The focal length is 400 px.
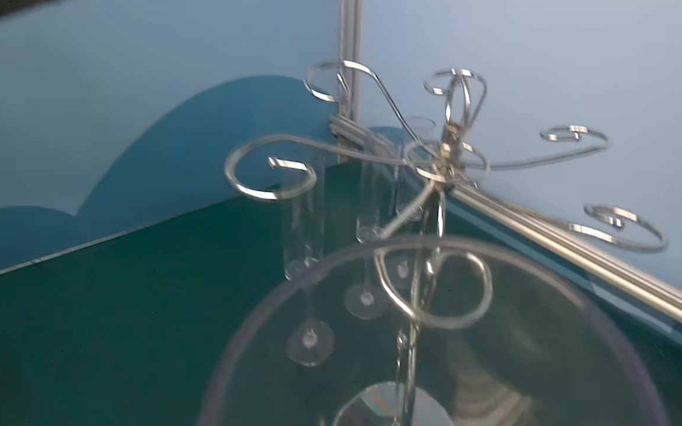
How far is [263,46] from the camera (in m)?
0.825

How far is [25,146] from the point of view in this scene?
677 mm

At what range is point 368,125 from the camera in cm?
97.9

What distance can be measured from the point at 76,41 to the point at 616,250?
87.3cm

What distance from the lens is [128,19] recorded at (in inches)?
26.79

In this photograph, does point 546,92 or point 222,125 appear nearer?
point 546,92

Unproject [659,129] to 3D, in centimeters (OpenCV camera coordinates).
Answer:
(44.6, -11.0, 48.1)

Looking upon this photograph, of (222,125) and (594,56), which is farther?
(222,125)

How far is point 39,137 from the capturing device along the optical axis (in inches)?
26.84

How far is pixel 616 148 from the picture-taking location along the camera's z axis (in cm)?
53.4

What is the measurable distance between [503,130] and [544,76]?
113mm

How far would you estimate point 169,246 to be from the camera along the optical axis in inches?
28.00

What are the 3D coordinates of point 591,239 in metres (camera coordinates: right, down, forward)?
(0.423, 0.042, 0.602)

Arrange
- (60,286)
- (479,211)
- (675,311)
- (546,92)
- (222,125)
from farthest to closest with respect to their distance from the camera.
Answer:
(222,125) → (479,211) → (60,286) → (546,92) → (675,311)

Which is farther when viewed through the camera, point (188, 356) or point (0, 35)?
point (0, 35)

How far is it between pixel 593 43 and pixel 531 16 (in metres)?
0.108

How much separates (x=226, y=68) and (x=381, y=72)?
319mm

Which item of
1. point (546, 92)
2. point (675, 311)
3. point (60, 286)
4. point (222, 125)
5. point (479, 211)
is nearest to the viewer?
point (675, 311)

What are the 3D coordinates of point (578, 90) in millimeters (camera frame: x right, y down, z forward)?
(369, -179, 557)

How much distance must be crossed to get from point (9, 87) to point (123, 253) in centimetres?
25.3

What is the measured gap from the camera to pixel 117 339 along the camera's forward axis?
0.555 metres

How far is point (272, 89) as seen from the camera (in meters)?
0.874

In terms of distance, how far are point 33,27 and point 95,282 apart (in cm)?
33.4
